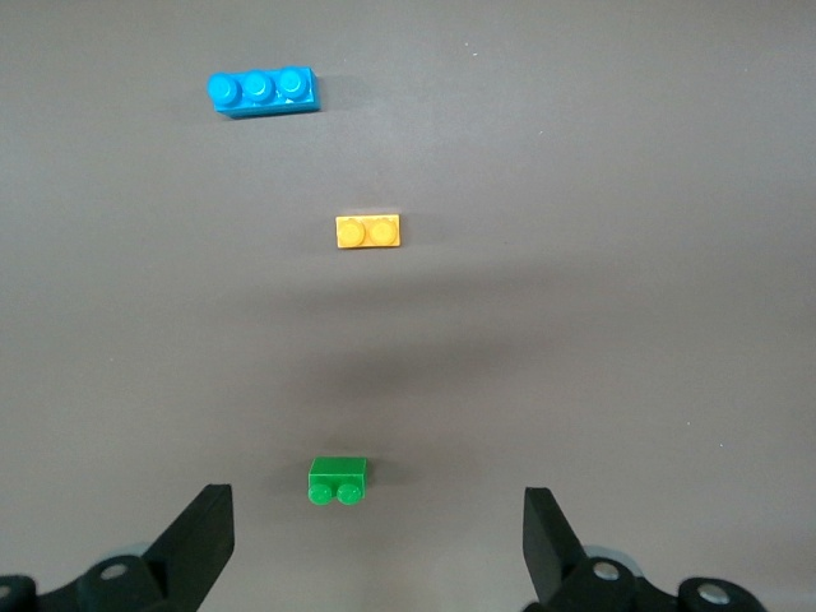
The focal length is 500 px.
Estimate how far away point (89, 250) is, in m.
0.525
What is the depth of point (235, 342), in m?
0.553
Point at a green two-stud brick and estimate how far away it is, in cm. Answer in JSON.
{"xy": [339, 481], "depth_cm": 55.4}
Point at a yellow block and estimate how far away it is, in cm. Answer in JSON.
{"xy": [370, 232], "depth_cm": 48.7}
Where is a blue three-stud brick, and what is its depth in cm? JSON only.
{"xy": [263, 91], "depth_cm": 44.7}
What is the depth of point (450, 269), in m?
0.538
